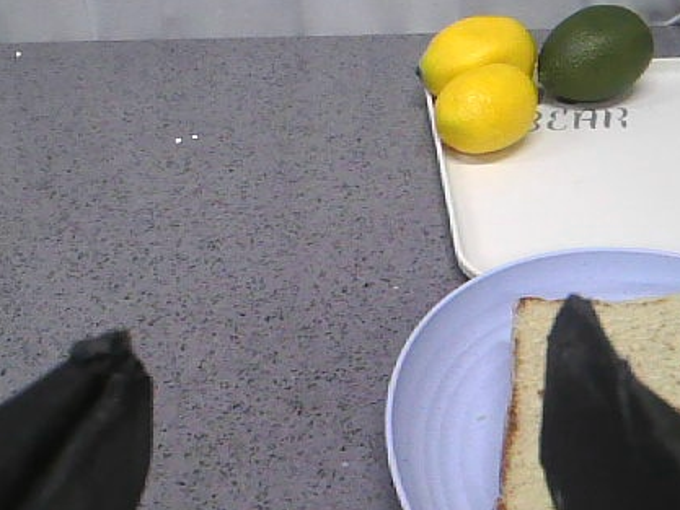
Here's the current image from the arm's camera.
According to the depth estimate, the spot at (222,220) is 48.8 cm from the camera.
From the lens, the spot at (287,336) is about 40.6 cm away.
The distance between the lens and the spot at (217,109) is 60.3 cm.
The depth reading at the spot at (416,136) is 56.1 cm.
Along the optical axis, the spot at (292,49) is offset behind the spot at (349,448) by 33.7 cm.
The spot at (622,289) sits 39.9 cm from the camera.
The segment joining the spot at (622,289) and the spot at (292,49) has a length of 39.3 cm.
